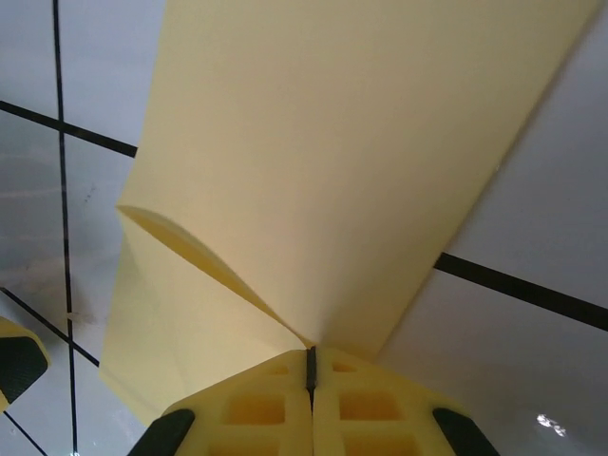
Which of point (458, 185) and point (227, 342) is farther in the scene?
point (227, 342)

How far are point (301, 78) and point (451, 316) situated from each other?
6.3cm

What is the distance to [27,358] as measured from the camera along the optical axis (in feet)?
0.47

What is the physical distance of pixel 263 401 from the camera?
69 millimetres

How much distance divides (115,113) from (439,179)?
0.11 metres

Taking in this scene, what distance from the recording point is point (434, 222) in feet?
0.26

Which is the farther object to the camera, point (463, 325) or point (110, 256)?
point (110, 256)

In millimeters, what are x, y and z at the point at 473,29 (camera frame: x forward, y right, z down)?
(67, 31, -37)

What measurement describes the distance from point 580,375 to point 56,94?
0.585ft

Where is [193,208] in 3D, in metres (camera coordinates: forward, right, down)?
(0.114, -0.034, -0.007)

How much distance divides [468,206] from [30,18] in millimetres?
164

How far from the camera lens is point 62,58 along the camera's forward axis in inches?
5.20

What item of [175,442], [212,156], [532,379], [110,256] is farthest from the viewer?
[110,256]

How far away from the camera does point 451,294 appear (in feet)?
0.26

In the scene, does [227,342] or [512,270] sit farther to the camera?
[227,342]

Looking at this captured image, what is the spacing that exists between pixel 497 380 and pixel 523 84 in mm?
59

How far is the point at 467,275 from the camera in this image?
0.254 feet

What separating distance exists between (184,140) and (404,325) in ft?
0.26

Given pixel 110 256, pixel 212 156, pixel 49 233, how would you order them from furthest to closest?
pixel 49 233 > pixel 110 256 > pixel 212 156

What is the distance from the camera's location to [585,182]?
2.52 inches

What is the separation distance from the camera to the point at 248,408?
2.71 inches

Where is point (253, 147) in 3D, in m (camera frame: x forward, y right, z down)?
(0.098, -0.013, -0.022)

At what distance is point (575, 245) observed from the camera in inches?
2.63
